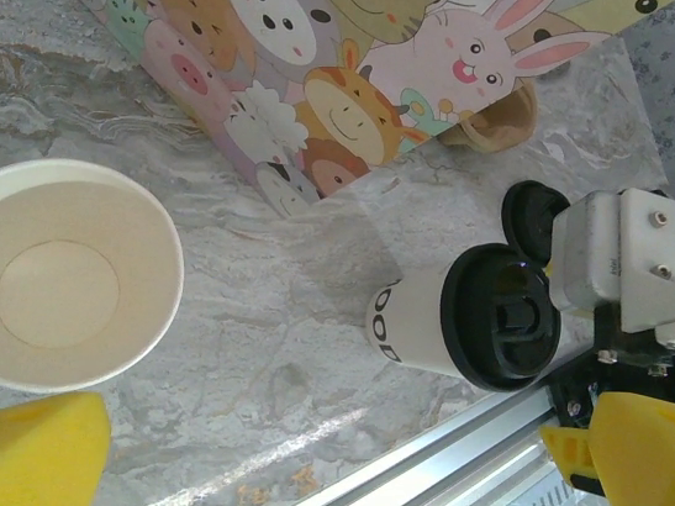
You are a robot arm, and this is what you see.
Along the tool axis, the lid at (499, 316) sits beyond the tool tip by 15.6 centimeters.
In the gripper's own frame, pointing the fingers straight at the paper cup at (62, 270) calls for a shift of 16.0 centimeters to the left and 6.2 centimeters down.
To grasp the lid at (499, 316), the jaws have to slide right.
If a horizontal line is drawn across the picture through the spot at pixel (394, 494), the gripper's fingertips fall above it.
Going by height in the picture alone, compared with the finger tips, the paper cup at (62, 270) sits higher.
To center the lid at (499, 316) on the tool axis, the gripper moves 8.5 centimeters to the right and 8.4 centimeters down.
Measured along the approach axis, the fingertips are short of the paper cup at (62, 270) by 16.5 centimeters.
